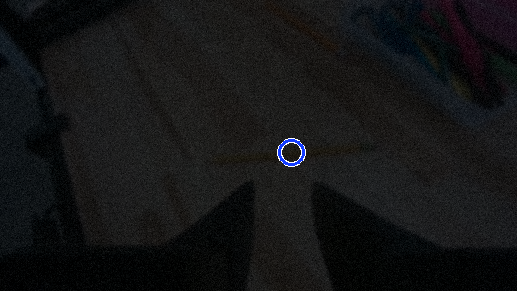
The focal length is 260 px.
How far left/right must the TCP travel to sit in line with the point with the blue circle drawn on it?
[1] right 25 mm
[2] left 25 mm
[1] right 25 mm
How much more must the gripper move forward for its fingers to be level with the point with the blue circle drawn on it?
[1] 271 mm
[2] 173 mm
[2] 173 mm
